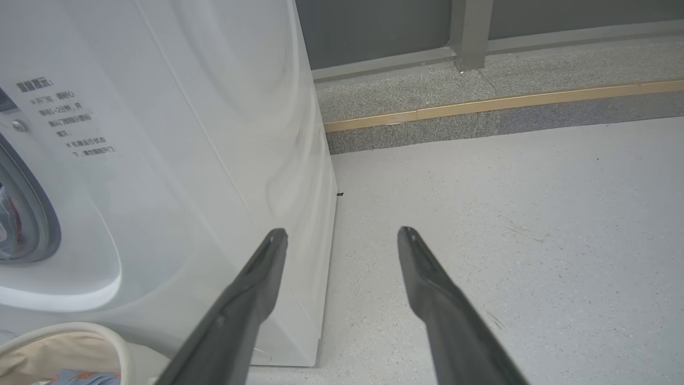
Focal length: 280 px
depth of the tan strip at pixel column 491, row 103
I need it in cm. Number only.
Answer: 76.1
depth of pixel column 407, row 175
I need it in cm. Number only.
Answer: 75.7
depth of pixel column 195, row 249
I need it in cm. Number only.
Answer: 21.6
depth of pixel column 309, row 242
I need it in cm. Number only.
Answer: 44.1
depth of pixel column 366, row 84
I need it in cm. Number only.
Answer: 96.1
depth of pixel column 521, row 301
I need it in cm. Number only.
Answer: 45.9
